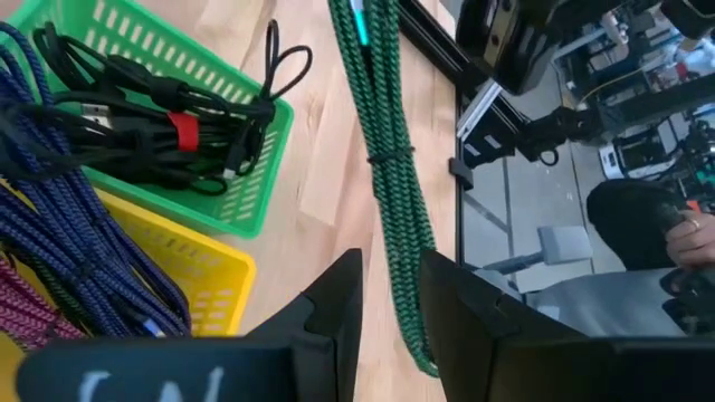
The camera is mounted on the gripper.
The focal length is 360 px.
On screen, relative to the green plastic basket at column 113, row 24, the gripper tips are lower.
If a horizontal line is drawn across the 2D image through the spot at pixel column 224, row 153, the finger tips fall below it.
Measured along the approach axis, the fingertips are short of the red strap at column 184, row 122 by 0.137 metres.
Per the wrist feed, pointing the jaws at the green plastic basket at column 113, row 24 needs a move up.
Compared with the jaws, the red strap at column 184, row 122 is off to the left.
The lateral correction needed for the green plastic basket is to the left.
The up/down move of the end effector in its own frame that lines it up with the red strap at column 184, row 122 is 0.026 metres up.
